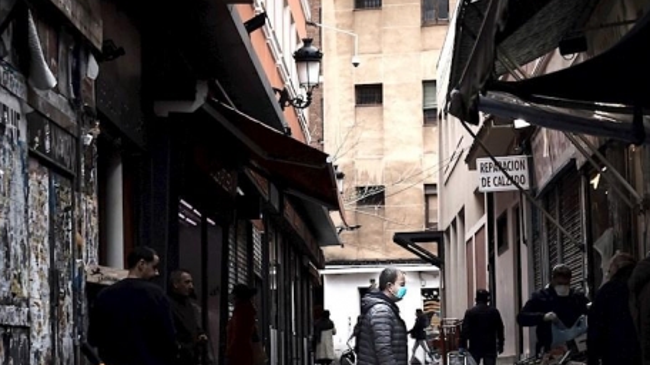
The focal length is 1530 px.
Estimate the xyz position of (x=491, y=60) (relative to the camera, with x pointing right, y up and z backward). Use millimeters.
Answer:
(876, 644, -8037)

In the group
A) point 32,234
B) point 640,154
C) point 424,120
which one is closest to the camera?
point 32,234

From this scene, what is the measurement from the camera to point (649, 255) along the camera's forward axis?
8474 mm

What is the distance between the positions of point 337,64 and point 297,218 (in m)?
15.2

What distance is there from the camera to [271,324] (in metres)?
32.6

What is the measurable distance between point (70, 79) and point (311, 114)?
4268cm

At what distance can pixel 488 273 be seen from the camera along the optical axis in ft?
106

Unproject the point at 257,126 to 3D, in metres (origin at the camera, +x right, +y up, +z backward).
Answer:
(-0.75, 0.62, -17.01)

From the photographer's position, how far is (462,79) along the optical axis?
9136mm

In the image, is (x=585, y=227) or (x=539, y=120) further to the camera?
(x=585, y=227)

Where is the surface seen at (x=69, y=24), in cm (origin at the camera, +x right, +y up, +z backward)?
(-193, 119, -1172)

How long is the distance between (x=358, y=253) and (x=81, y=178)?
45153 millimetres

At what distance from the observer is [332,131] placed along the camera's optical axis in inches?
2141

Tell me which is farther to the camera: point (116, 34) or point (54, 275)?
point (116, 34)

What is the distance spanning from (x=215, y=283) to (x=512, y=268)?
24.7ft

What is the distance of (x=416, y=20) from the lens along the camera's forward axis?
176ft

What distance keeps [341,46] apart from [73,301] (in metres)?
42.6

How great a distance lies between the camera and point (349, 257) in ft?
188

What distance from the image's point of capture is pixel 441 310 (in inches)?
1937

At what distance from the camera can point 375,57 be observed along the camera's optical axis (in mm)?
53818

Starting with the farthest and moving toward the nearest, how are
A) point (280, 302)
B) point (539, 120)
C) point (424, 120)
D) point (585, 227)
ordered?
point (424, 120) > point (280, 302) > point (585, 227) > point (539, 120)

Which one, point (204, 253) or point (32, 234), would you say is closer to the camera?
point (32, 234)

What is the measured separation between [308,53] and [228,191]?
317cm
